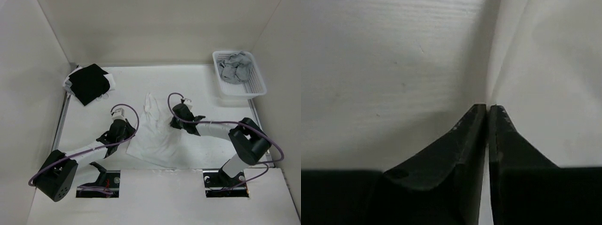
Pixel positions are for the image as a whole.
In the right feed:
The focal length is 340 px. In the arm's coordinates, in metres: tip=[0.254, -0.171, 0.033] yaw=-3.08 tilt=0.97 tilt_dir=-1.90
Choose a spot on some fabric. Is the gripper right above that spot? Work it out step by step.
Fabric: pixel (589, 55)
Where the gripper would land: (465, 107)
Gap right in the picture ≈ 0.076 m
Gap up in the picture ≈ 0.028 m
Picture right, in the arm's axes = (cos(yaw), sin(yaw)) = (cos(-3.08), sin(-3.08)) = (-0.998, -0.062)
Picture up, in the arm's axes = (-sin(yaw), cos(yaw)) = (0.062, -0.998)
Move = gap right × picture right + gap up × picture up = 0.076 × (-0.998, -0.062) + 0.028 × (0.062, -0.998) = (-0.074, -0.033) m
Target = tip + move = (0.254, -0.171) + (-0.074, -0.033) = (0.180, -0.204) m
Length of the move = √((-0.074)² + (-0.033)²) = 0.081 m
Lined up (within 0.02 m)? 0.081 ≥ 0.02, so no
